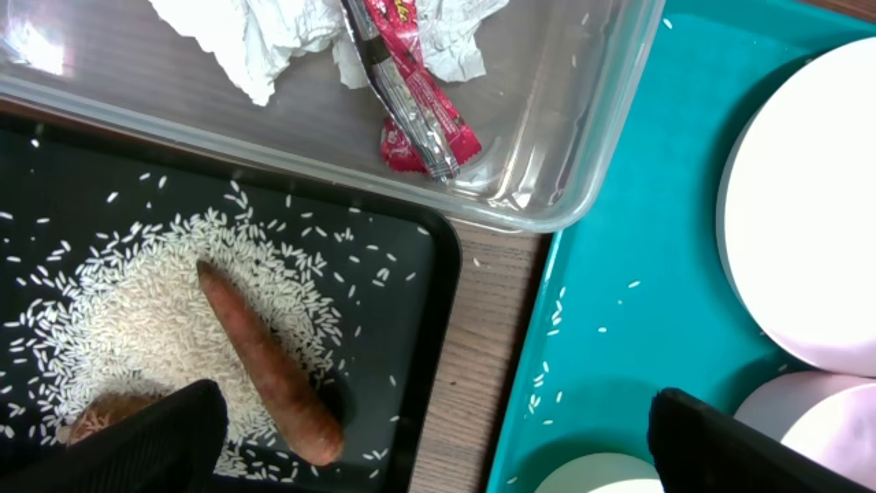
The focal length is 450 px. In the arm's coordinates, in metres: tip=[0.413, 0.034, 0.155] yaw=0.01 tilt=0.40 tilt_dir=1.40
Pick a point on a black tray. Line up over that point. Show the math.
Black tray: at (441, 296)
Going straight down, the gripper lands at: (417, 288)
Error right in the image ~ 0.013 m
Error up in the image ~ -0.004 m
Image right, in the arm's axes = (cos(yaw), sin(yaw)) = (cos(0.01), sin(0.01)) = (1.000, 0.010)
Image up, in the arm's axes = (-sin(yaw), cos(yaw)) = (-0.010, 1.000)
Move = error right * image right + error up * image up = 0.013 * (1.000, 0.010) + (-0.004) * (-0.010, 1.000) = (0.013, -0.004) m
New position = tip + move = (0.413, 0.034) + (0.013, -0.004) = (0.426, 0.030) m
Distance to move = sqrt(0.013**2 + (-0.004)**2) = 0.014 m
Already lined up (within 0.02 m)? 0.014 < 0.02, so yes
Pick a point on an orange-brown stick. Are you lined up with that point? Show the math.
Orange-brown stick: at (267, 363)
Going straight down, the gripper lands at: (417, 288)
Error right in the image ~ -0.078 m
Error up in the image ~ -0.036 m
Image right, in the arm's axes = (cos(yaw), sin(yaw)) = (cos(0.01), sin(0.01)) = (1.000, 0.010)
Image up, in the arm's axes = (-sin(yaw), cos(yaw)) = (-0.010, 1.000)
Move = error right * image right + error up * image up = -0.078 * (1.000, 0.010) + (-0.036) * (-0.010, 1.000) = (-0.078, -0.037) m
New position = tip + move = (0.413, 0.034) + (-0.078, -0.037) = (0.335, -0.003) m
Distance to move = sqrt((-0.078)**2 + (-0.037)**2) = 0.086 m
Lined up (within 0.02 m)? 0.086 >= 0.02, so no
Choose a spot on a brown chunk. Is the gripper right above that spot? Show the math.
Brown chunk: at (101, 414)
Going straight down, the gripper lands at: (417, 288)
Error right in the image ~ -0.169 m
Error up in the image ~ -0.066 m
Image right, in the arm's axes = (cos(yaw), sin(yaw)) = (cos(0.01), sin(0.01)) = (1.000, 0.010)
Image up, in the arm's axes = (-sin(yaw), cos(yaw)) = (-0.010, 1.000)
Move = error right * image right + error up * image up = -0.169 * (1.000, 0.010) + (-0.066) * (-0.010, 1.000) = (-0.168, -0.068) m
New position = tip + move = (0.413, 0.034) + (-0.168, -0.068) = (0.245, -0.034) m
Distance to move = sqrt((-0.168)**2 + (-0.068)**2) = 0.181 m
Lined up (within 0.02 m)? 0.181 >= 0.02, so no
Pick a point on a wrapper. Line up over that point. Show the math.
Wrapper: at (409, 95)
Going straight down, the gripper lands at: (417, 288)
Error right in the image ~ -0.006 m
Error up in the image ~ 0.094 m
Image right, in the arm's axes = (cos(yaw), sin(yaw)) = (cos(0.01), sin(0.01)) = (1.000, 0.010)
Image up, in the arm's axes = (-sin(yaw), cos(yaw)) = (-0.010, 1.000)
Move = error right * image right + error up * image up = -0.006 * (1.000, 0.010) + 0.094 * (-0.010, 1.000) = (-0.007, 0.094) m
New position = tip + move = (0.413, 0.034) + (-0.007, 0.094) = (0.406, 0.128) m
Distance to move = sqrt((-0.007)**2 + 0.094**2) = 0.094 m
Already lined up (within 0.02 m)? 0.094 >= 0.02, so no
